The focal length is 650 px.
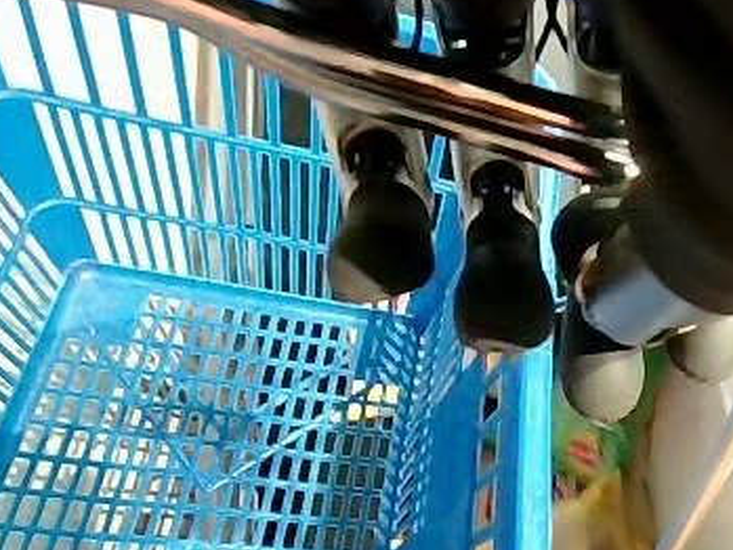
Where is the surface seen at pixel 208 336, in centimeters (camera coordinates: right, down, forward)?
(-9.8, 4.2, 45.0)

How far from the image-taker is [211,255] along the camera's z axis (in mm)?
453

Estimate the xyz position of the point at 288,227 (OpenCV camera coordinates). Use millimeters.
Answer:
(-46, -28, 431)

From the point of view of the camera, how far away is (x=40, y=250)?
425 millimetres

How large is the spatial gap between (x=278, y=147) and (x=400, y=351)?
6.03 inches

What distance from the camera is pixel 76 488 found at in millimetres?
395

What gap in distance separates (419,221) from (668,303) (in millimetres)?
52

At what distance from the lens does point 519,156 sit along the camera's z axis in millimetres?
117

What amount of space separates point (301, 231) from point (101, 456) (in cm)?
17.4

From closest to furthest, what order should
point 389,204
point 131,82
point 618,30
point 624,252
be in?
1. point 618,30
2. point 624,252
3. point 389,204
4. point 131,82

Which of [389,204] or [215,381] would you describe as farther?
[215,381]

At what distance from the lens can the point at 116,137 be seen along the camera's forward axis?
1.314ft

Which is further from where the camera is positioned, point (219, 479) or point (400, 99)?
point (219, 479)

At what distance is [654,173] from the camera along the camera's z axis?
0.236ft

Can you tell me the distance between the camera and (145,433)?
1.371 ft

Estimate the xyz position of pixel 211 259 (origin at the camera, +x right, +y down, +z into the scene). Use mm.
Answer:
(-96, -8, 456)

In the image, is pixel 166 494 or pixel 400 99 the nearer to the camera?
pixel 400 99

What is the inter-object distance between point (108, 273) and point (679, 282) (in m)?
0.424

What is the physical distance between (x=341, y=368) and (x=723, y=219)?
0.393 meters

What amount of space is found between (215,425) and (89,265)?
0.127 metres

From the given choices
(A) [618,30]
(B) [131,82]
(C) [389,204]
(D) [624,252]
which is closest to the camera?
(A) [618,30]

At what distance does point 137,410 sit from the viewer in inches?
16.66

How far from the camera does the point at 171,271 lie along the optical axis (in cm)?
46.4
